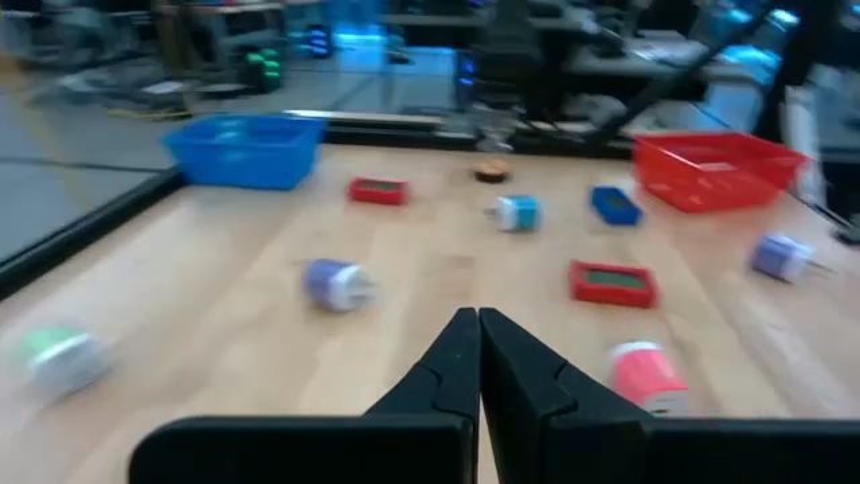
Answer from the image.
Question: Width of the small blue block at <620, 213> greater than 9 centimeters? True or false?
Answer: False.

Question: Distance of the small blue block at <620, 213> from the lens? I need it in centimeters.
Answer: Approx. 43.9 centimeters.

